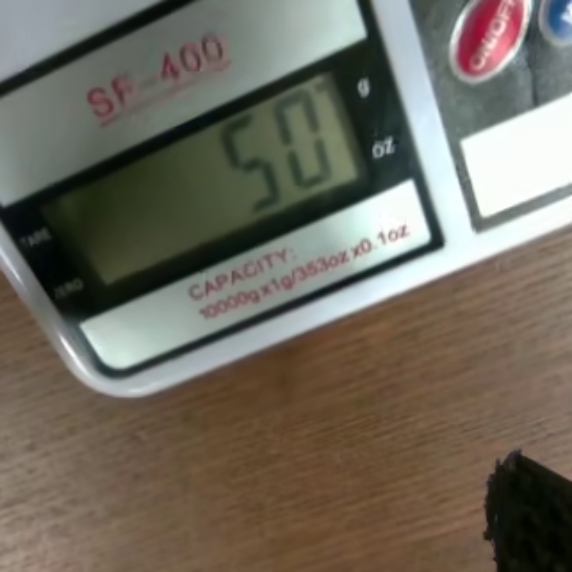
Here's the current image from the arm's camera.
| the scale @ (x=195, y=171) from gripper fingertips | 5 cm. |
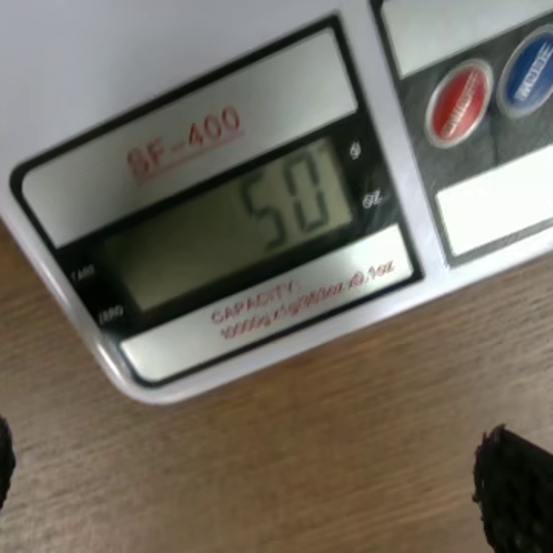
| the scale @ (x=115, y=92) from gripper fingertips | 7 cm. |
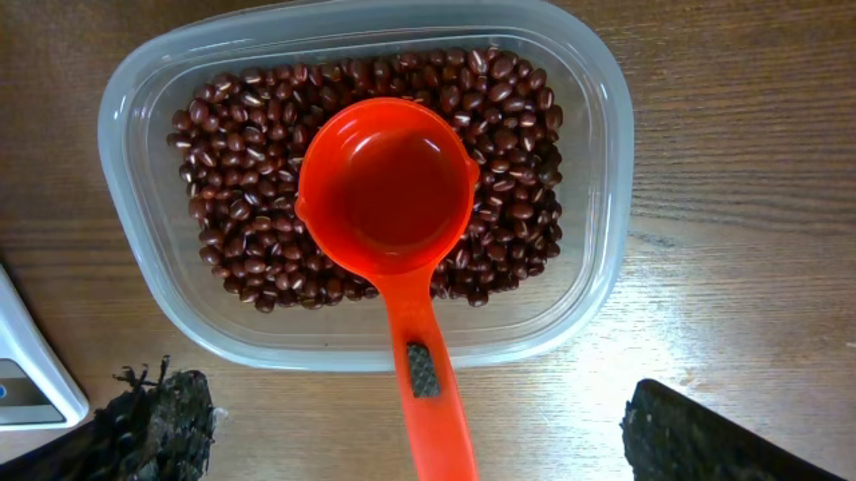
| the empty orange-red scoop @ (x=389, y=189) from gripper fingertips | 8 cm. |
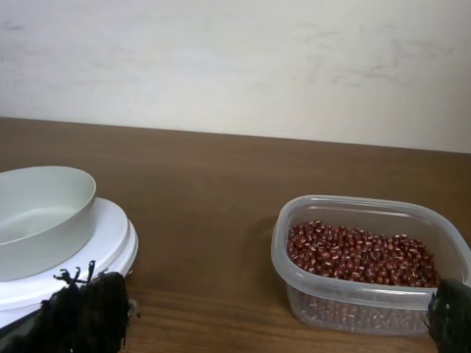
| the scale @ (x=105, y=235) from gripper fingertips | 27 cm. |
